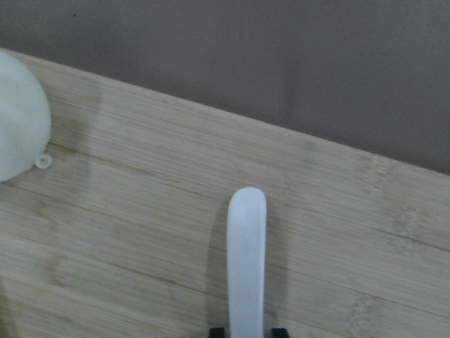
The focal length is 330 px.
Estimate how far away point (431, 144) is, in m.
0.166
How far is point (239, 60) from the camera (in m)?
0.168
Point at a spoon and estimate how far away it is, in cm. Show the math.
Position in the image: (246, 260)
Edge pixels: (227, 262), (264, 263)
Apparent size = sqrt((264 - 227)**2 + (263 - 262)**2) = 37 px
True size ~ 1.7 cm
Depth = focal length * true size / apparent size = 330 * 1.7 / 37 = 15.2 cm
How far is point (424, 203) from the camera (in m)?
0.156
